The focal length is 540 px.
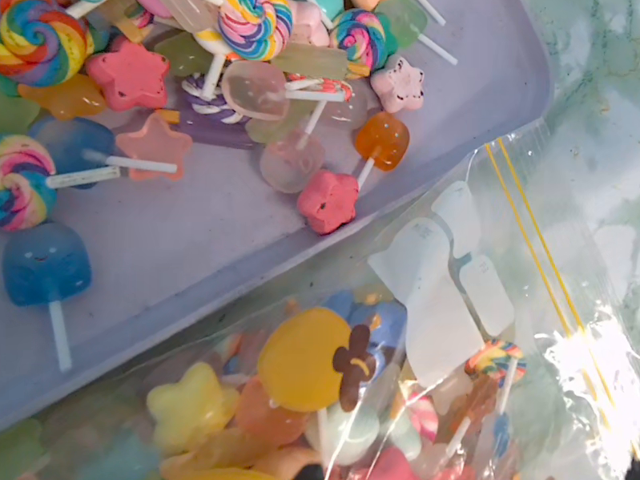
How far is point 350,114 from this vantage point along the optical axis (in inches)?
8.76

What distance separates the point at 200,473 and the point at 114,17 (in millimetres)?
131

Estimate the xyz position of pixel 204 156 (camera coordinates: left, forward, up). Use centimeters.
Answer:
(3.9, 21.3, 3.0)

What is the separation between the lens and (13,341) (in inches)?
7.55

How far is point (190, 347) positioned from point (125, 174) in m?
0.060

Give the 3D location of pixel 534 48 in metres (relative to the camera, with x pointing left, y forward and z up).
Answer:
(-0.111, 0.256, 0.094)

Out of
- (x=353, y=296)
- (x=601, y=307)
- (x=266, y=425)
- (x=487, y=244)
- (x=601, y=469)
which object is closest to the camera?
(x=266, y=425)

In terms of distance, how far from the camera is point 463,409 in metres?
0.191

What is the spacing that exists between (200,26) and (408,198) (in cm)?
9.6

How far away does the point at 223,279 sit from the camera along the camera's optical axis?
0.683 feet

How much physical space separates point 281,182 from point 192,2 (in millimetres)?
65

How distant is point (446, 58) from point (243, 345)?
14.7cm

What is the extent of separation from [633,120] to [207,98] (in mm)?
240

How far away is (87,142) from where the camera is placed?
19.5cm

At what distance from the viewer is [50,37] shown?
18.2cm

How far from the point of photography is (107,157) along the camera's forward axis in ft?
0.645

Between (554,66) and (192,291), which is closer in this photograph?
(192,291)

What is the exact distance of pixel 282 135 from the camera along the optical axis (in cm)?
20.8

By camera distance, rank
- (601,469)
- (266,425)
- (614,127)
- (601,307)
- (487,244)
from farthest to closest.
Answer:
(614,127), (601,307), (601,469), (487,244), (266,425)

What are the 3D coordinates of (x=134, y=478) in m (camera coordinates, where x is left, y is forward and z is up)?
(0.045, 0.165, -0.057)

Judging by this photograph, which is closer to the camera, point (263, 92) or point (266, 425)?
point (266, 425)

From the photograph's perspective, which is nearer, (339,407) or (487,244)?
(339,407)

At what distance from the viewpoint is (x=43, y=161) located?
0.612 feet
